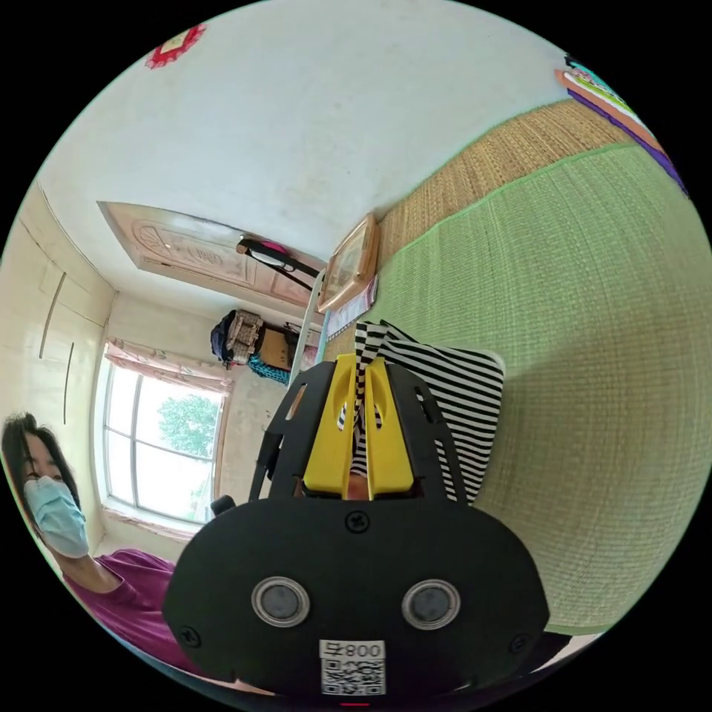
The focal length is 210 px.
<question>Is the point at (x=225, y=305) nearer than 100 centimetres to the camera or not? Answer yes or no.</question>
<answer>No</answer>
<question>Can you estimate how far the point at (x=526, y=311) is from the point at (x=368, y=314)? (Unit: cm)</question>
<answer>50.5</answer>
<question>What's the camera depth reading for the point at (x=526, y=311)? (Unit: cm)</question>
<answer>25.8</answer>
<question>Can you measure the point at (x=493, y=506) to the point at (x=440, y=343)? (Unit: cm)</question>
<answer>31.1</answer>
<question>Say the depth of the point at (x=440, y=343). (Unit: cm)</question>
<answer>40.6</answer>
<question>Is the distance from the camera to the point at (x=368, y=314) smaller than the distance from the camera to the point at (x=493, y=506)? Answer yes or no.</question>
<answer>No</answer>
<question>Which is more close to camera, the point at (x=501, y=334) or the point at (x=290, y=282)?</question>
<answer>point at (x=501, y=334)</answer>
